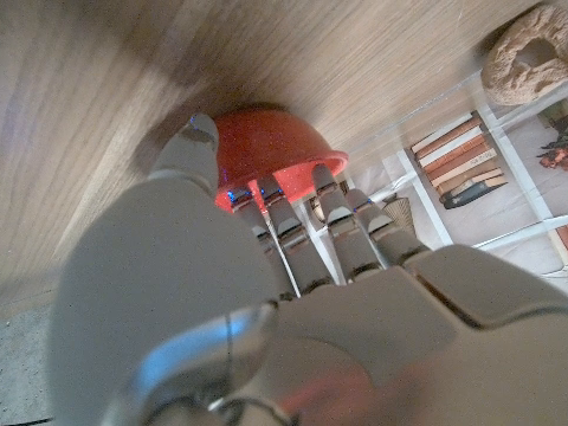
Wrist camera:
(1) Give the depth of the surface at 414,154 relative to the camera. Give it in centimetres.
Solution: 61.4 cm
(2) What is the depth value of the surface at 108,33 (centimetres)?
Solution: 9.8 cm
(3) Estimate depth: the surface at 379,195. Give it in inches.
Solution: 26.9 in
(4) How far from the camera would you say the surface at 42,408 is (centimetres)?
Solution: 55.3 cm
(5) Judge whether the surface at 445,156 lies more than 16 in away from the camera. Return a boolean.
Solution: true
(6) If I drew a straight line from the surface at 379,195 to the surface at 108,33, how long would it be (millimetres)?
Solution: 663 mm
